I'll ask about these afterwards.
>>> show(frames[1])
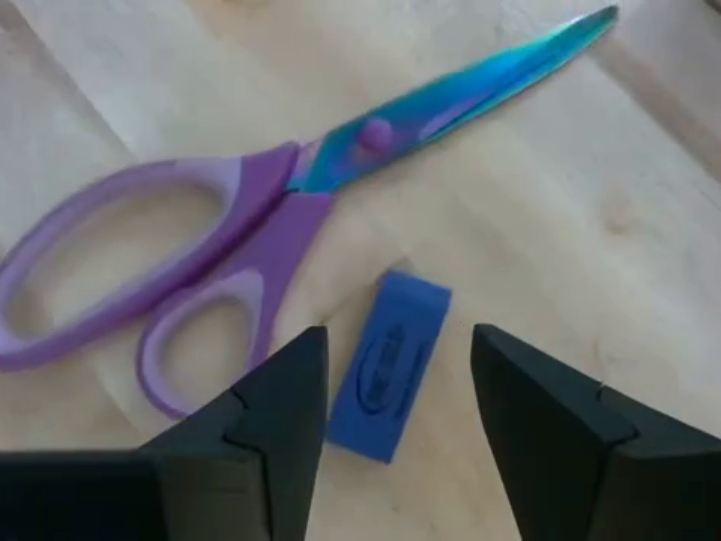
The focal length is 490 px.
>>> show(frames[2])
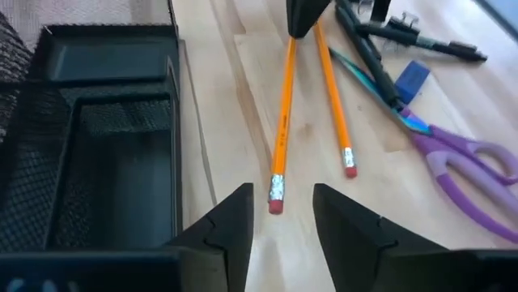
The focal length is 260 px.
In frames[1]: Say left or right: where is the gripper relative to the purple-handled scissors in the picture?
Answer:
Right.
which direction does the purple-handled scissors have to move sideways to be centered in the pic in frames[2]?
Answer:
Left.
